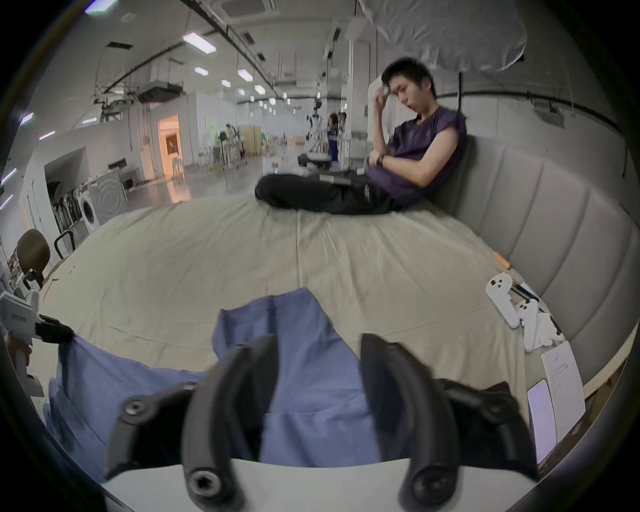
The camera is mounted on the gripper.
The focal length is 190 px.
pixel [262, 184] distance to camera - 0.606 metres
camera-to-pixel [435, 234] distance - 0.505 metres
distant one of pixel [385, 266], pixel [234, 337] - pixel [385, 266]
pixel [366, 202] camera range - 0.620 metres
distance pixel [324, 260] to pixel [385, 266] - 0.133 metres
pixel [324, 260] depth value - 0.404 metres
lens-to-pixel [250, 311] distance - 0.282 metres
